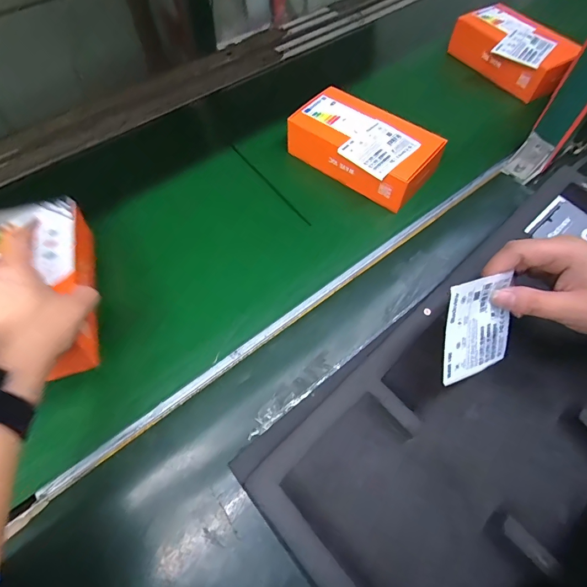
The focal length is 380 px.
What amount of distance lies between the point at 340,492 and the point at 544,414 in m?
0.190

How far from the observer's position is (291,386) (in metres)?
0.387

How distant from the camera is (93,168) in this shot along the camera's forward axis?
1.028m

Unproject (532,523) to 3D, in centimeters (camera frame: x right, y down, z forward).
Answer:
(18.8, 18.1, 30.6)

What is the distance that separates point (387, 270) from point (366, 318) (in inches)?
2.73

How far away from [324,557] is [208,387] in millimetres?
182

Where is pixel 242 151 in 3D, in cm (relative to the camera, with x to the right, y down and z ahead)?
(-7.7, -21.5, 57.0)

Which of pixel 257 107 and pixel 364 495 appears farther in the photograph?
pixel 257 107

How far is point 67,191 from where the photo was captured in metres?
0.998

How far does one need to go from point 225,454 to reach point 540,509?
265 mm

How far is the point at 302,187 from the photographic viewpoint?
22.81 inches

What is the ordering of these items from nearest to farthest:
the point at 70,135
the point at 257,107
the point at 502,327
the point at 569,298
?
the point at 569,298 → the point at 502,327 → the point at 70,135 → the point at 257,107

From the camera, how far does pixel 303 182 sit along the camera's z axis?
0.574m

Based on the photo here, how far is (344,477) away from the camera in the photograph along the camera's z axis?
1.025 feet

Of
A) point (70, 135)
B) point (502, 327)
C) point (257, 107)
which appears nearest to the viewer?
point (502, 327)

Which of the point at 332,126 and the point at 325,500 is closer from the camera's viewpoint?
the point at 325,500

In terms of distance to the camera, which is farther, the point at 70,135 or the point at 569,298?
the point at 70,135

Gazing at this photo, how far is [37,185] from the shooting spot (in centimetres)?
94.7

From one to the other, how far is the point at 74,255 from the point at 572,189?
535mm

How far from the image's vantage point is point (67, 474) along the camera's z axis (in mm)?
351

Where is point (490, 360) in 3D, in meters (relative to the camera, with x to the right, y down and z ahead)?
(0.164, 0.056, 0.320)

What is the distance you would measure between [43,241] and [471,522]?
1.514 ft

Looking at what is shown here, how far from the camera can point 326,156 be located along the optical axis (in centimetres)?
50.9
